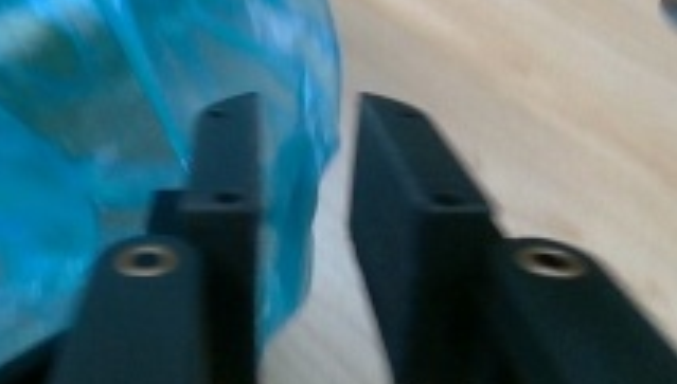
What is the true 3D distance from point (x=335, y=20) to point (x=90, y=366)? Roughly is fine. 34 cm
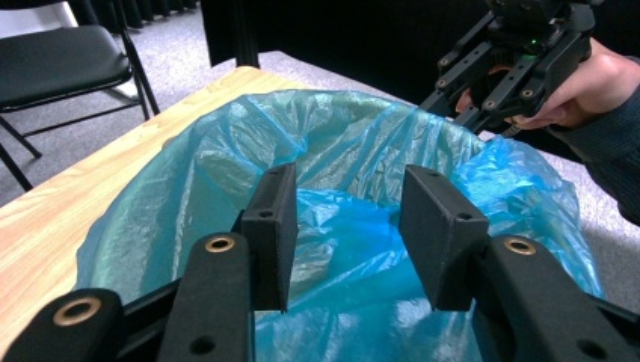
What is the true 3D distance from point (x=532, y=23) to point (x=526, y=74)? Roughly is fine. 4 cm
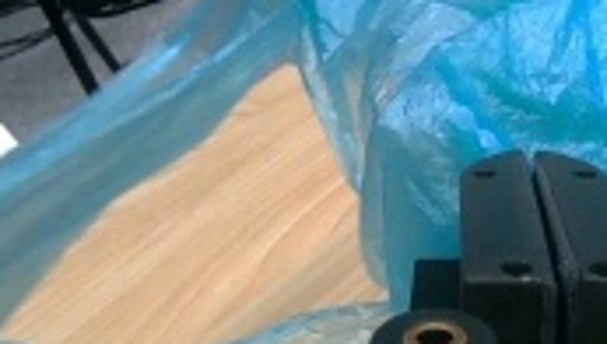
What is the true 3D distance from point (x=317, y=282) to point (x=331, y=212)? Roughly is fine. 5 cm
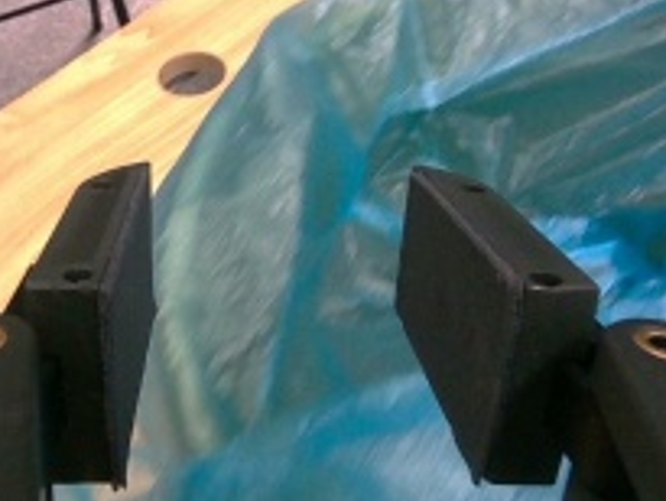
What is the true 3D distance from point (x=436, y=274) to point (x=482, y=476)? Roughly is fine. 3 cm
